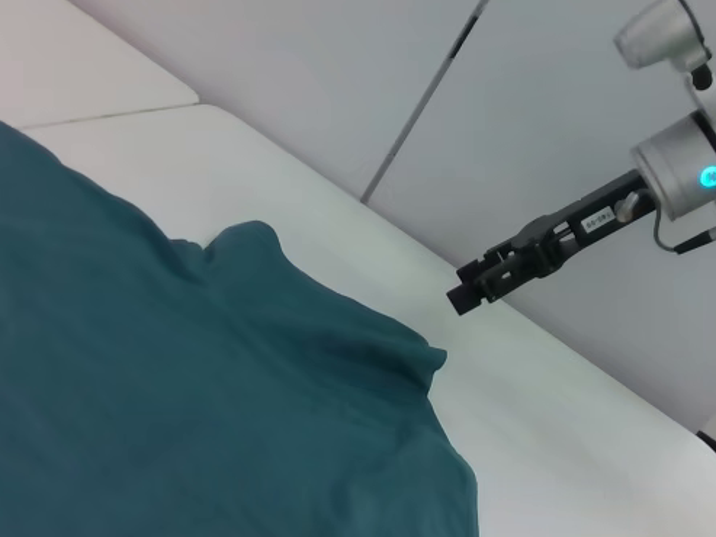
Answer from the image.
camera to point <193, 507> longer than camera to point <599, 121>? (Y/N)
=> N
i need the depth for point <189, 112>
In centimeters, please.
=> 79.2 centimetres
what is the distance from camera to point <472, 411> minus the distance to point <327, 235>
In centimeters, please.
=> -12.4 centimetres
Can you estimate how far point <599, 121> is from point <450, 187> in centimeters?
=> 14.2 centimetres
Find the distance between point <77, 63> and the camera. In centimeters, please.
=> 74.8 centimetres
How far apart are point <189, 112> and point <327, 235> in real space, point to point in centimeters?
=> 18.3 centimetres
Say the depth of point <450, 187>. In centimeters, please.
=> 79.7 centimetres
